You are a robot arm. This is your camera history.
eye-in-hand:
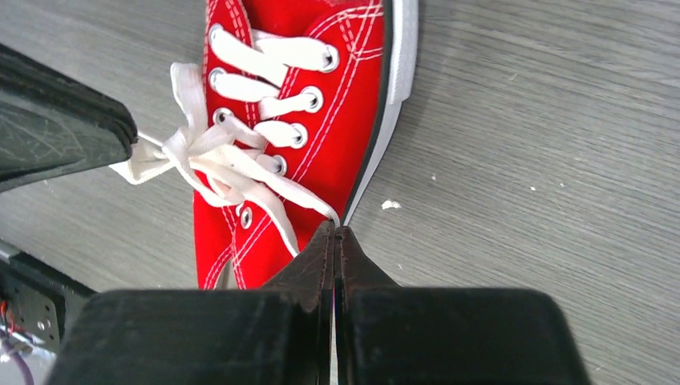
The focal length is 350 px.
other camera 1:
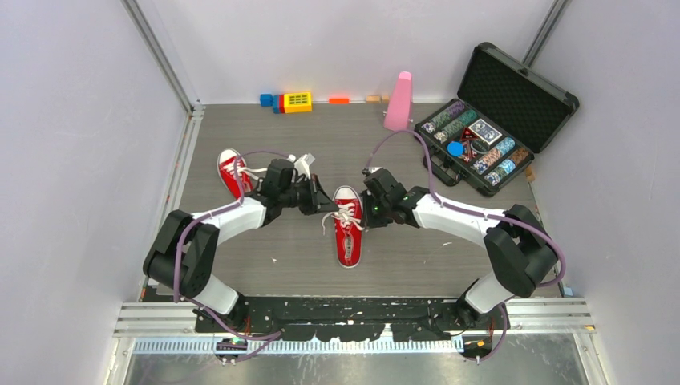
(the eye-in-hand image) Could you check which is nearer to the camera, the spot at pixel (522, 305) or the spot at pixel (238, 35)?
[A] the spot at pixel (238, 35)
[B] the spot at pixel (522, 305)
B

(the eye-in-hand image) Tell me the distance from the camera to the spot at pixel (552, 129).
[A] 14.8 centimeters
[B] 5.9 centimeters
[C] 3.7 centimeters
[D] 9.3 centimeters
A

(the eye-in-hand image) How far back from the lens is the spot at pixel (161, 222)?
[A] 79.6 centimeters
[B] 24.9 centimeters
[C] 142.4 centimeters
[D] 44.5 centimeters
B

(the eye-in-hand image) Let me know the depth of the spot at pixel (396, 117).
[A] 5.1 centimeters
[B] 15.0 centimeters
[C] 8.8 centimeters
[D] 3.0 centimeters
B

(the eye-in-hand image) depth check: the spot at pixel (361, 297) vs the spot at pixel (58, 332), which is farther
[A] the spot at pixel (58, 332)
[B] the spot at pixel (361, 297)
A

